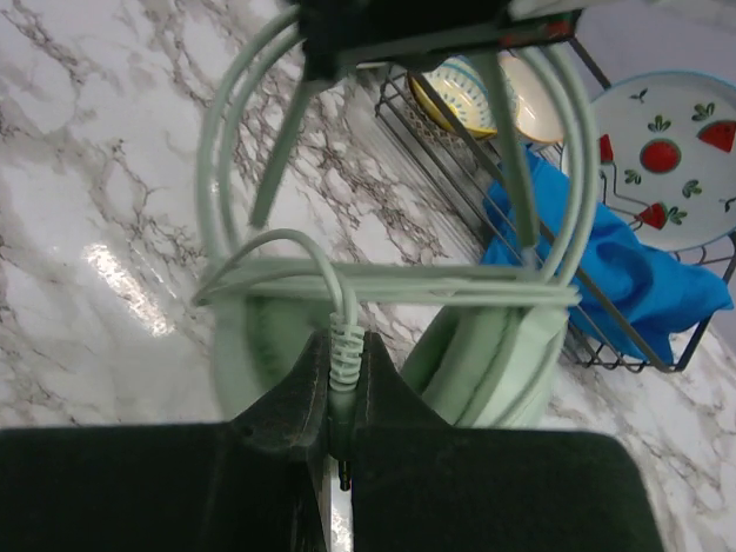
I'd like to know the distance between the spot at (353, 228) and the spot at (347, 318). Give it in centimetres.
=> around 34.5 centimetres
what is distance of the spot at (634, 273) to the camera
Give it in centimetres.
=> around 43.0 centimetres
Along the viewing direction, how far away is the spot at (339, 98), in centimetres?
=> around 51.1 centimetres
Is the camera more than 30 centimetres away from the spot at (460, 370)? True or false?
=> false
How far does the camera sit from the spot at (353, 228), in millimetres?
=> around 462 millimetres
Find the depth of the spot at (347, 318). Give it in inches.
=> around 4.8 inches
